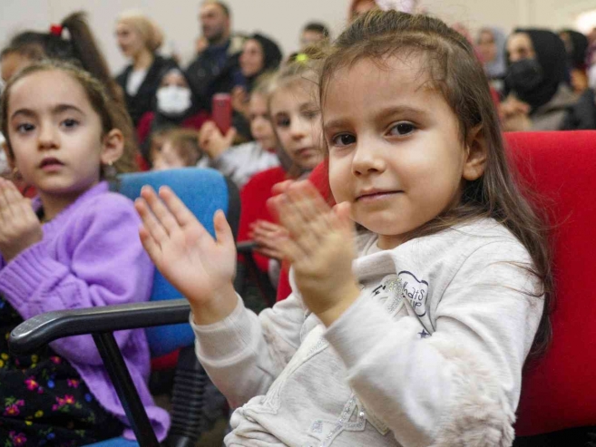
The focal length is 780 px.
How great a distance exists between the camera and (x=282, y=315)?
132 cm

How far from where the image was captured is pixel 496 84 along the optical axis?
564 centimetres

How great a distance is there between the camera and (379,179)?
1.07 meters

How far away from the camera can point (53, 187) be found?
172 cm

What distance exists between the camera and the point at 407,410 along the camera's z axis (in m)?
0.86

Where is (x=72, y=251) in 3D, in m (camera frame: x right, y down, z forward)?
(-0.47, 0.06, 1.62)

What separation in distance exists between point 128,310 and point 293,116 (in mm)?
1492

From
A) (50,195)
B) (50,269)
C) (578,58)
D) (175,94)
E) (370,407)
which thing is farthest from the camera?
(578,58)

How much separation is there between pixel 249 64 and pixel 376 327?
4032mm

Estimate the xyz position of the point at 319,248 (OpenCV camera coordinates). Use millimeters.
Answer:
(24, 28, 864)

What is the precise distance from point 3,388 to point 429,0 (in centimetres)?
107

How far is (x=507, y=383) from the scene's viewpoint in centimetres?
90

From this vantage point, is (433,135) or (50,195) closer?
(433,135)

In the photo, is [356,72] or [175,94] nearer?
[356,72]

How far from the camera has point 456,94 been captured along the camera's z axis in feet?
3.64

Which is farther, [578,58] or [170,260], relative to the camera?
[578,58]

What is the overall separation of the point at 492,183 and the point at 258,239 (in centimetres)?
111

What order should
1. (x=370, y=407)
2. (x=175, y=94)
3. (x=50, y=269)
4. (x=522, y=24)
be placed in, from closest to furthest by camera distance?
(x=370, y=407) < (x=50, y=269) < (x=175, y=94) < (x=522, y=24)

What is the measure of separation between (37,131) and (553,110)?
9.75 feet

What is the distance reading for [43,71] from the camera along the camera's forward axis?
5.86ft

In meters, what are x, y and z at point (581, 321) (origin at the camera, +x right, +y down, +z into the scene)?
(0.39, 0.13, 1.07)

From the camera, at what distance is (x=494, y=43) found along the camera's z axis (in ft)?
18.6

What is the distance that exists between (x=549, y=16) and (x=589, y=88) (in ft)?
16.2
